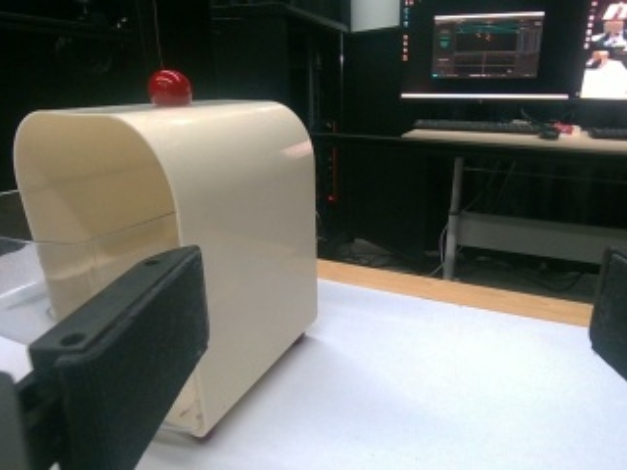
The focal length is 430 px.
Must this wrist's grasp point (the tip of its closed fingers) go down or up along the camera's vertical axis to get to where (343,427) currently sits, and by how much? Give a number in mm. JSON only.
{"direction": "down", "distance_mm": 129}

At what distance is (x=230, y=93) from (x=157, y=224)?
4.908 feet

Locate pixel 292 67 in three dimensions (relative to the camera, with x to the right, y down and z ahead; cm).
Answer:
(-9.7, -82.0, 209.6)

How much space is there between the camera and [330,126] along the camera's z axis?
2.258 m

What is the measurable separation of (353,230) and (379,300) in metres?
1.887

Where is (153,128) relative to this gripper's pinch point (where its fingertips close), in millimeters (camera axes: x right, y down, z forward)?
(-100, -61, 115)

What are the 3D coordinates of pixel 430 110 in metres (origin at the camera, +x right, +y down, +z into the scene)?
(0.519, -0.554, 1.853)

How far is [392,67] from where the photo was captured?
200.3 centimetres

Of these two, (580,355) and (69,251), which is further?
(580,355)

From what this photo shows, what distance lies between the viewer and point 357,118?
2.185m

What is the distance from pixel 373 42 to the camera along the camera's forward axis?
201.8cm

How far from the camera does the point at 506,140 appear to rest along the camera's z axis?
1.243 m

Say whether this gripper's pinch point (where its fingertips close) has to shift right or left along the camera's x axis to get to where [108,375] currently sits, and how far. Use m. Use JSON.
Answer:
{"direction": "left", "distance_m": 0.045}

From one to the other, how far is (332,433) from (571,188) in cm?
201.6

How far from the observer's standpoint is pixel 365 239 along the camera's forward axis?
231.5 centimetres

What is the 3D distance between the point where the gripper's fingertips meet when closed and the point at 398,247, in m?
2.077

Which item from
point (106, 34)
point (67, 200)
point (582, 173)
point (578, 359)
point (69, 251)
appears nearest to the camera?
point (69, 251)

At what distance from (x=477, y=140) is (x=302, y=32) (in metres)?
1.101

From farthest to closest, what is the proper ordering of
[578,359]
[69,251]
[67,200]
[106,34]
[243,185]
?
[106,34] > [578,359] > [67,200] > [243,185] > [69,251]

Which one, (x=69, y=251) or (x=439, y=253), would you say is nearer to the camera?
(x=69, y=251)

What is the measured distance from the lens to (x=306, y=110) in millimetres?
2223

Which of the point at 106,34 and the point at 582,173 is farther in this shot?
the point at 582,173

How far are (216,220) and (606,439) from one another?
29.8 cm

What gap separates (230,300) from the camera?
276 millimetres

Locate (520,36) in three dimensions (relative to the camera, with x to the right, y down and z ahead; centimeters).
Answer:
(72.7, -70.2, 143.2)

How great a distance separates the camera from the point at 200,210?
0.781 feet

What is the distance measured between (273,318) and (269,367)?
6.1 centimetres
